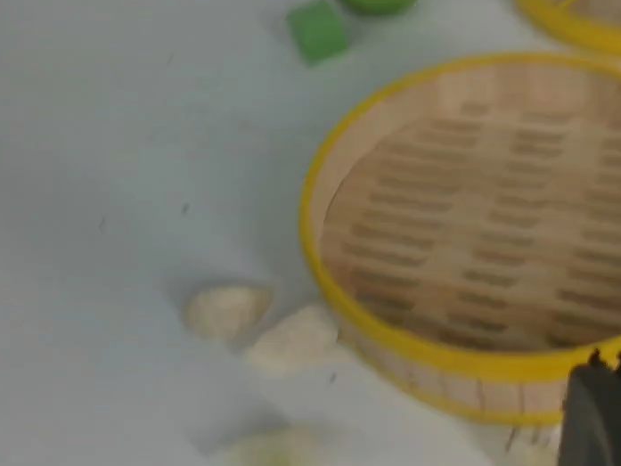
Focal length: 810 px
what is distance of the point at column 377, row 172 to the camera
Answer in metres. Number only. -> 0.500
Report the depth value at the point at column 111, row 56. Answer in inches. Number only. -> 27.8
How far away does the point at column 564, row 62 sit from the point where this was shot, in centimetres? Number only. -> 47.4
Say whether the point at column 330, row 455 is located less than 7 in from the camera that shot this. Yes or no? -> No
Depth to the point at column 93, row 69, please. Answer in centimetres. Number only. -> 70.2
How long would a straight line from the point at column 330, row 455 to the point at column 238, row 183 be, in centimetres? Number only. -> 21.8
